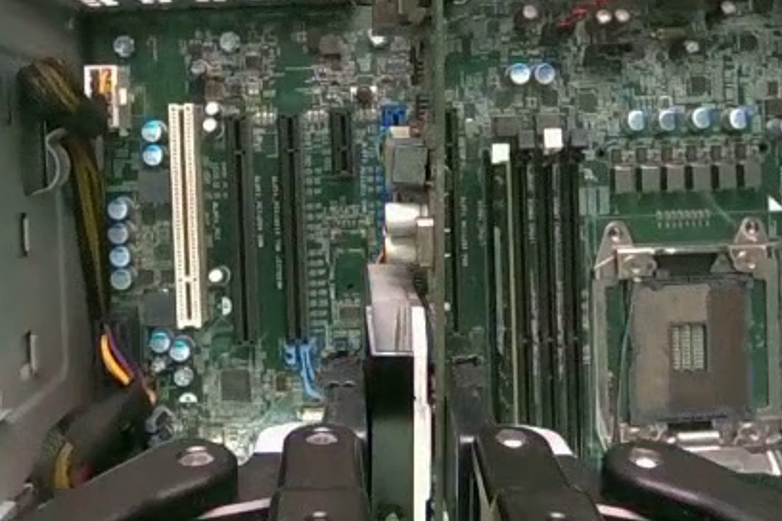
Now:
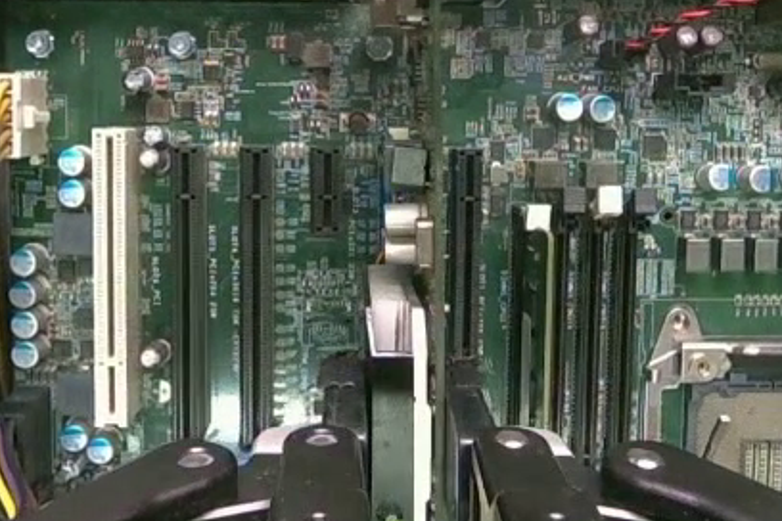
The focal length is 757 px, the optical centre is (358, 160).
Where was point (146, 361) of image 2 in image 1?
[213, 279]
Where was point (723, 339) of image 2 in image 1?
[649, 246]
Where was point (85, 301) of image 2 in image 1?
[162, 239]
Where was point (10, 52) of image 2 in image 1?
[99, 55]
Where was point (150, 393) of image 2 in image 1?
[215, 308]
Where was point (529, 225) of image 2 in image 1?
[494, 159]
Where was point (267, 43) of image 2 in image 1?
[292, 37]
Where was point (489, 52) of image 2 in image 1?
[459, 37]
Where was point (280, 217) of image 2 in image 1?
[308, 168]
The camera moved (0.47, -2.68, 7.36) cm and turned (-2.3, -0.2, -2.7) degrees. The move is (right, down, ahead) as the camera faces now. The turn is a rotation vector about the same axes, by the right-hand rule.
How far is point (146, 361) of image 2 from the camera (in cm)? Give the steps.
Same point in image 1: (213, 279)
Lens distortion: small
Corrected for the turn = (213, 279) rotated by (2.3, 0.2, 2.7) degrees = (212, 241)
Shift in y = 241 − 361 = -120 px
Pixels from centre = 241 − 160 = 81 px
Depth = (focal length × move down − pixels from centre × move ahead) ÷ shift = (757 × (-2.68) − 81 × 7.36) ÷ (-120) = (-2028.76 − 596.16) ÷ (-120) = -2624.92 ÷ (-120) = 21.9 cm
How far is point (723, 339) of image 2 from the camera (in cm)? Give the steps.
Same point in image 1: (649, 246)
Lens distortion: small
Corrected for the turn = (649, 246) rotated by (2.3, 0.2, 2.7) degrees = (647, 229)
Shift in y = 229 − 339 = -110 px
Pixels from centre = 229 − 160 = 69 px
Depth = (focal length × move down − pixels from centre × move ahead) ÷ shift = (757 × (-2.68) − 69 × 7.36) ÷ (-110) = (-2028.76 − 507.84) ÷ (-110) = -2536.6 ÷ (-110) = 23.1 cm
